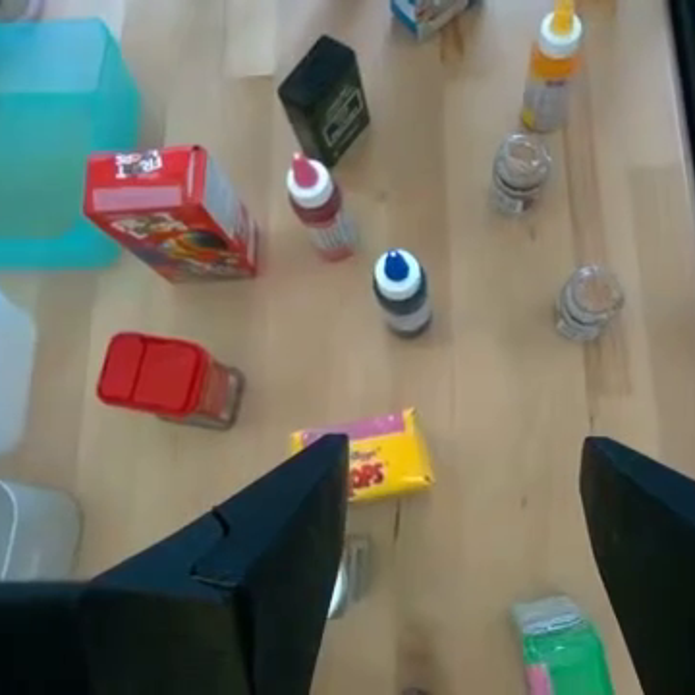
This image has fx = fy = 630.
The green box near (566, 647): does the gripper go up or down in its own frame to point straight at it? down
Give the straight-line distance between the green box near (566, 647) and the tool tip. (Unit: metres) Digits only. 0.234
